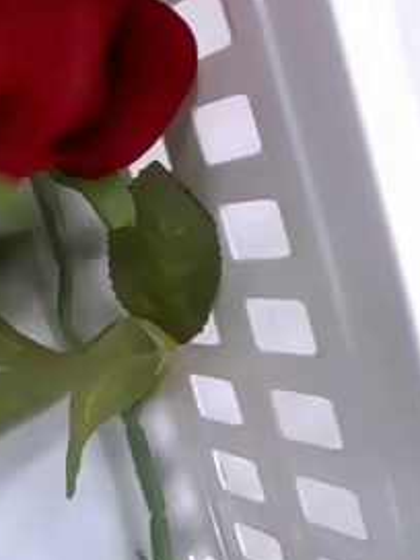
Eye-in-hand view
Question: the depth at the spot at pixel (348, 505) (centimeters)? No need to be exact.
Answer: 21

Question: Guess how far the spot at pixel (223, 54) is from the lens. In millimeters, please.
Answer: 189

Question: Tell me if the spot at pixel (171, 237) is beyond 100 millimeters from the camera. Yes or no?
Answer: yes

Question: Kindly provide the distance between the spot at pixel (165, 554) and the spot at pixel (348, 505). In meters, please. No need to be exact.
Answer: 0.07

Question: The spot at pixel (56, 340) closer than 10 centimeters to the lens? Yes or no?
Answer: no

